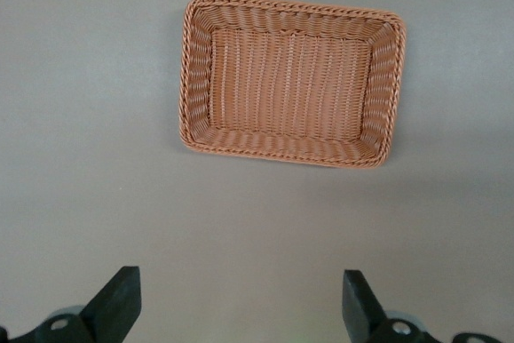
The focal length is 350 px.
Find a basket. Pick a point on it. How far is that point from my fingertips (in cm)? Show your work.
Where the fingertips would meet: pixel (242, 288), depth ≈ 16.4 cm
Basket: pixel (289, 81), depth ≈ 59.8 cm
Ahead = object depth − fingertip depth = 59.8 − 16.4 = 43.4 cm
Right of the fingertips ≈ 5.6 cm
Down from the fingertips ≈ -19.6 cm
Straight-line distance = √(ahead² + right² + down²) = √(43.4² + 5.6² + (-19.6)²) = 47.9 cm
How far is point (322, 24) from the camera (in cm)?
55.0
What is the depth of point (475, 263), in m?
0.65
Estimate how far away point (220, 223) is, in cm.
64.9
